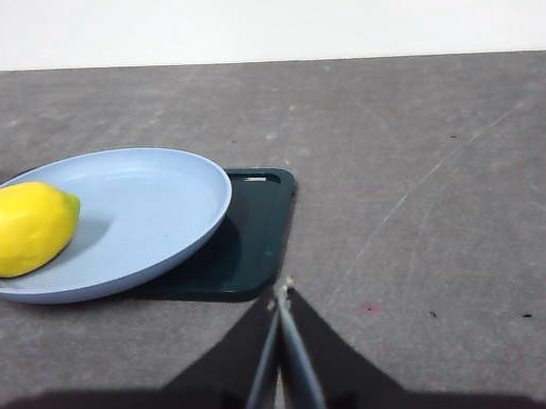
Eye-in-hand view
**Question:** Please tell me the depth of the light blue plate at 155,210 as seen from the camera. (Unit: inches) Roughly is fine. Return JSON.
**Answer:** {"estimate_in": 15}

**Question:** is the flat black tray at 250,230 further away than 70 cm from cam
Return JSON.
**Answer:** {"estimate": false}

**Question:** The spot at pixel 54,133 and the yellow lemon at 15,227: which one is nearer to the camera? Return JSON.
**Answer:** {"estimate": "yellow lemon at 15,227"}

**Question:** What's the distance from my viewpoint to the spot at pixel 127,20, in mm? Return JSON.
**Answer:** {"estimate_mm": 743}

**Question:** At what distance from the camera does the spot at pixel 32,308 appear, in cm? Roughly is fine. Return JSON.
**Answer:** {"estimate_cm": 31}

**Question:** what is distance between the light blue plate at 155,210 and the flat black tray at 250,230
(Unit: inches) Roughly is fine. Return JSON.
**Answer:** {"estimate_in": 3}

